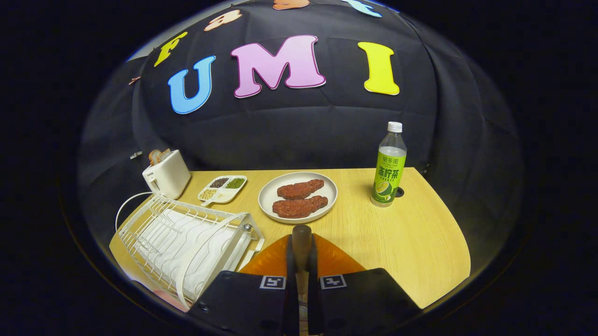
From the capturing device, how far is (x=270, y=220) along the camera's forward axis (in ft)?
1.038

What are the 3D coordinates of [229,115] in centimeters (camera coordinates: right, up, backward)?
(-29.2, 27.1, -51.8)

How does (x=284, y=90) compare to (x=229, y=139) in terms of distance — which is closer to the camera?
(x=284, y=90)

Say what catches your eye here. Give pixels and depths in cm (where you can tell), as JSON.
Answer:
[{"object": "small divided seasoning tray", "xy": [223, 189], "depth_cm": 44.1}, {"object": "white plate", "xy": [267, 198], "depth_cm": 38.1}, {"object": "orange plate", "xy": [338, 261], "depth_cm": 9.1}, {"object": "white toaster", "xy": [167, 177]}, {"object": "brown wooden spoon handle", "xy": [301, 237]}, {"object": "white wire dish rack", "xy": [187, 237]}]

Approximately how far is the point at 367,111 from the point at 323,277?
0.582 metres

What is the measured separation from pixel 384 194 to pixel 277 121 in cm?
44.8

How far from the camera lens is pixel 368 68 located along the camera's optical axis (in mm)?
394

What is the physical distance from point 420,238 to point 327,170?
0.359m

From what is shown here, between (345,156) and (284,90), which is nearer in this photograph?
(284,90)

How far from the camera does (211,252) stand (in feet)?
0.749

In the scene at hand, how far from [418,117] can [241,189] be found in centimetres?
76.5

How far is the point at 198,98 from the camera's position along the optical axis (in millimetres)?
470

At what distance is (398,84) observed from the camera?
1.336 ft

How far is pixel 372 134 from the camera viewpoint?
526 mm

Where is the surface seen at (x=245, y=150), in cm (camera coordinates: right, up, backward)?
(-23.0, 11.3, -58.9)

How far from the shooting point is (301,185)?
1.297ft

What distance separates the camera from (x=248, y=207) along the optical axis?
36.4 centimetres

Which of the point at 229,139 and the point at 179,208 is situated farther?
the point at 229,139
